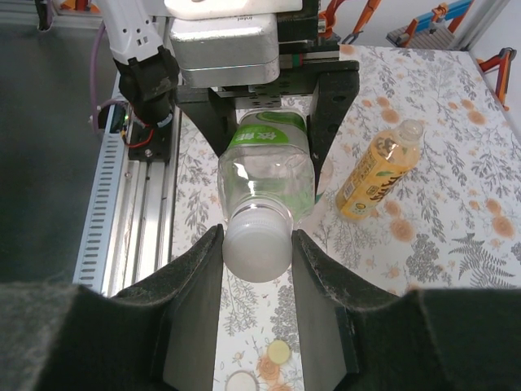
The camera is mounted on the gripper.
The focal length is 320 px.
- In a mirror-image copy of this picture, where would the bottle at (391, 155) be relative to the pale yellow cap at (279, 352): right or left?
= left
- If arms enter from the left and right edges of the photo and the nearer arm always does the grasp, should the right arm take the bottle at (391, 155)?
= yes
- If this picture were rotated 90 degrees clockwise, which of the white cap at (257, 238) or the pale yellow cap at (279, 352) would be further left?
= the pale yellow cap
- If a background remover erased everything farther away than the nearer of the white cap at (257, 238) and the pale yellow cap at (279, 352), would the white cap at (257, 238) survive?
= yes
